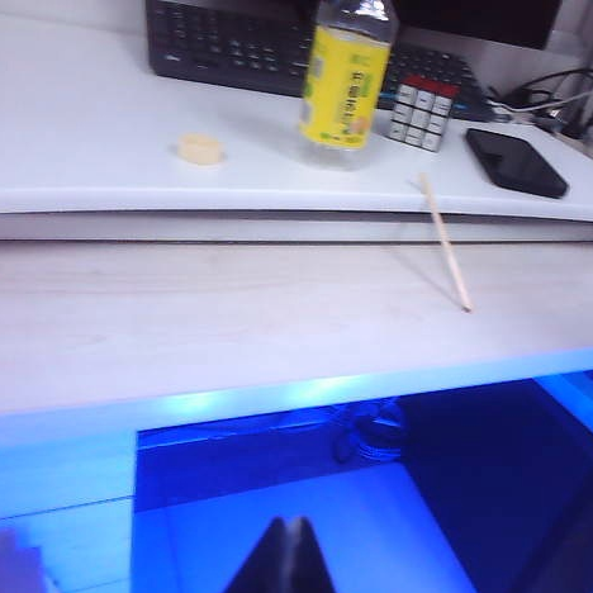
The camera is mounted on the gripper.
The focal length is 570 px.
Tell me the sideways offset of the bottle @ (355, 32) relative to the end effector. Roughly is fine. Estimate: 1 cm right.
What's the approach distance from the fingertips to the bottle? Roughly is fine. 43 cm along the approach axis.
Q: Based on the wrist camera image, which vertical direction must the end effector shift to point directly at the bottle? Should be up.
